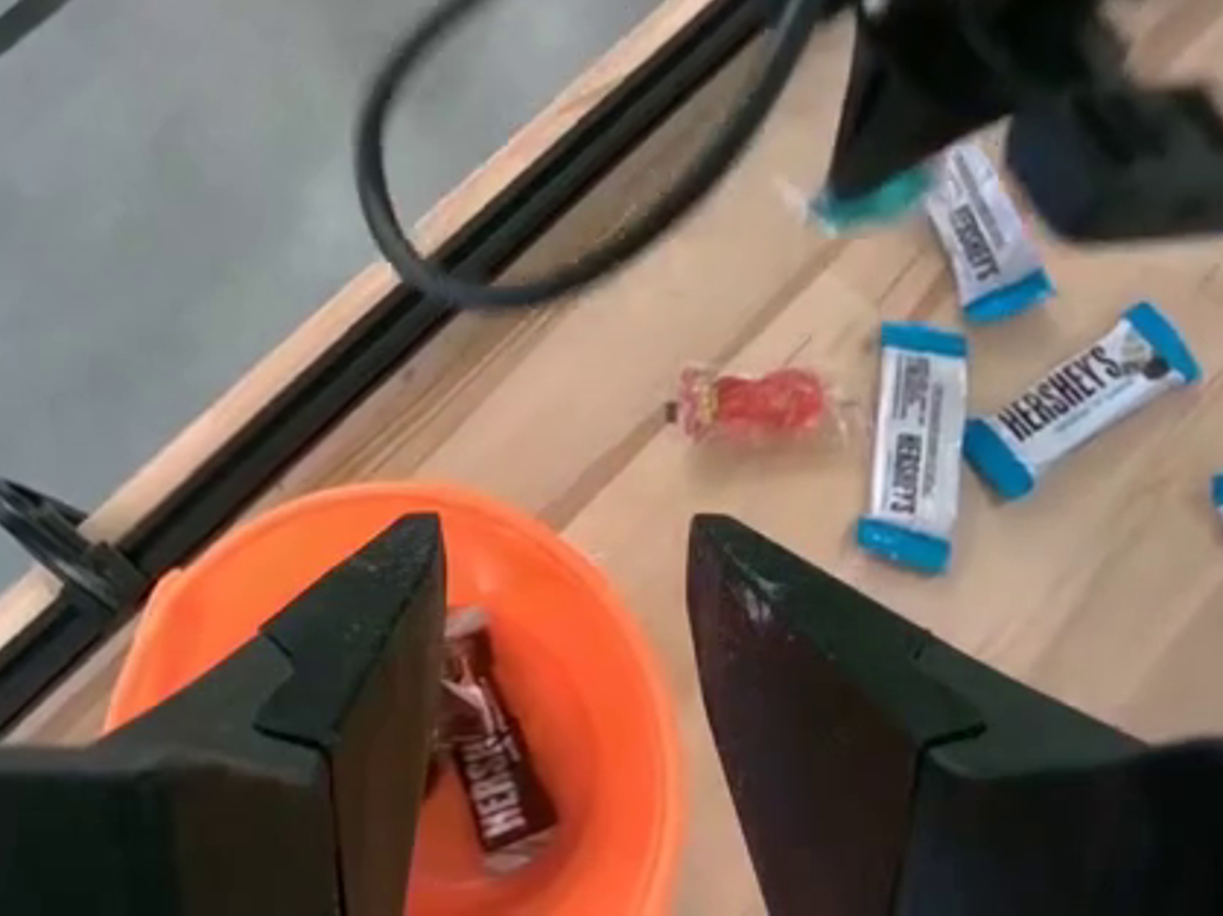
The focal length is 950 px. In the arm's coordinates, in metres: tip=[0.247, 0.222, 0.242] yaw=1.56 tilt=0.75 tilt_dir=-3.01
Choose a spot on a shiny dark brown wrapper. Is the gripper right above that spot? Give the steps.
Shiny dark brown wrapper: pixel (485, 759)
Where the gripper would land: (609, 689)
Error right in the picture ≈ -0.035 m
Error up in the picture ≈ -0.015 m
Picture right, in the arm's axes = (cos(yaw), sin(yaw)) = (cos(1.56), sin(1.56)) = (0.011, 1.000)
Picture up, in the arm's axes = (-sin(yaw), cos(yaw)) = (-1.000, 0.011)
Move = error right * picture right + error up * picture up = -0.035 * (0.011, 1.000) + (-0.015) * (-1.000, 0.011) = (0.015, -0.035) m
Target = tip + move = (0.247, 0.222) + (0.015, -0.035) = (0.262, 0.187) m
Distance to move = sqrt(0.015^2 + (-0.035)^2) = 0.038 m
Lined up (within 0.02 m)? 0.038 >= 0.02, so no
